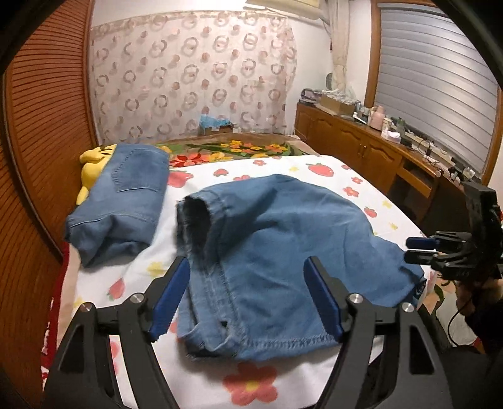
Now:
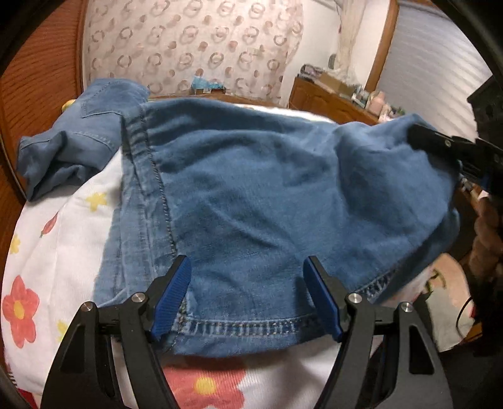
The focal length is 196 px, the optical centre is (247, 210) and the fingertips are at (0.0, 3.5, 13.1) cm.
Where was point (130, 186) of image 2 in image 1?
[191, 254]
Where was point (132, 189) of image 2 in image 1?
[193, 257]
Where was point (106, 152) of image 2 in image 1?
[152, 228]
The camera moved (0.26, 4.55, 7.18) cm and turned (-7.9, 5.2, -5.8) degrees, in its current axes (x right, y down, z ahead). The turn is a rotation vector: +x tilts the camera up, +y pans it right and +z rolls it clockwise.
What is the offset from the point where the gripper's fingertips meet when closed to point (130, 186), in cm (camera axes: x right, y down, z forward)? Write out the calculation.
Same point in image 1: (191, 254)
Lens distortion: too large to triangulate
Estimated depth ≈ 13.8 cm
Right of the camera ≈ -9.5 cm
Down from the camera ≈ -1.9 cm
From the fingertips = (right, down, depth) - fingertips = (-9.5, -1.9, 13.8) - (0.0, 3.5, 13.1) = (-9.5, -5.4, 0.7) cm
If I closed now, would that point be between the fingertips? no
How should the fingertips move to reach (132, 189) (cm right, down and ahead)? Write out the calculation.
Same point in image 1: (193, 257)
Lens distortion: too large to triangulate
Estimated depth ≈ 13.7 cm
Right of the camera ≈ -9.2 cm
Down from the camera ≈ -1.6 cm
From the fingertips = (right, down, depth) - fingertips = (-9.2, -1.6, 13.7) - (0.0, 3.5, 13.1) = (-9.2, -5.1, 0.6) cm
If I closed now, would that point be between the fingertips? no
